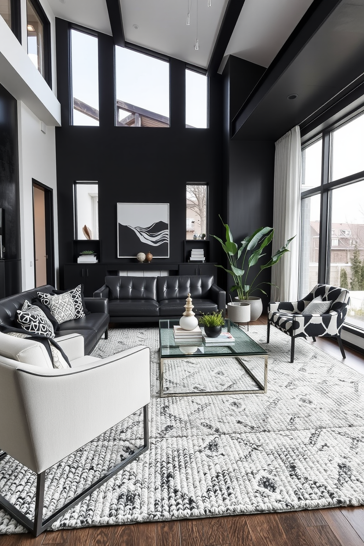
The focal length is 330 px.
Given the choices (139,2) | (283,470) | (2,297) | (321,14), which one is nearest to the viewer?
(283,470)

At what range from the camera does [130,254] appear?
6.80m

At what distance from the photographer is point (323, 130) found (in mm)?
4895

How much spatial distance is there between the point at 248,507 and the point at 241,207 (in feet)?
17.5

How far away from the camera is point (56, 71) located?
644 centimetres

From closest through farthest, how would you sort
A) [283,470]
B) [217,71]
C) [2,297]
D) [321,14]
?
[283,470]
[321,14]
[2,297]
[217,71]

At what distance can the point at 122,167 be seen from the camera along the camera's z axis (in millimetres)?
6723

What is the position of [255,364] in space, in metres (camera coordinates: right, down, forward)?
(0.76, 0.94, 3.39)

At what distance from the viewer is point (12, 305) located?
9.60 feet

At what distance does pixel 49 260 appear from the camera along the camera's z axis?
6.39 meters

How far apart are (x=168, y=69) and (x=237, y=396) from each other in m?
6.64

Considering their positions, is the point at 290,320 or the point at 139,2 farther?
the point at 139,2

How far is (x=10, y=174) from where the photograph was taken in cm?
471

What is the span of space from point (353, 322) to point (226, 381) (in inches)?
87.7

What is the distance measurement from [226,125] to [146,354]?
5.60 meters

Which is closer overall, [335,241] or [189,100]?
[335,241]

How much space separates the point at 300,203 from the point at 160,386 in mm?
4165

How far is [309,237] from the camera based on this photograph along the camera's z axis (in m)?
5.51

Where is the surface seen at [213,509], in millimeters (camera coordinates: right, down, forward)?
(143, 1076, 1506)

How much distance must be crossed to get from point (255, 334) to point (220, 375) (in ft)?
5.57

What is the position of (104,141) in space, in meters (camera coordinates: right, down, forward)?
(-1.56, -2.65, 6.67)

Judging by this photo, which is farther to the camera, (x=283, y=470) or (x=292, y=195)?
(x=292, y=195)

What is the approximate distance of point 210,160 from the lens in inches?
268
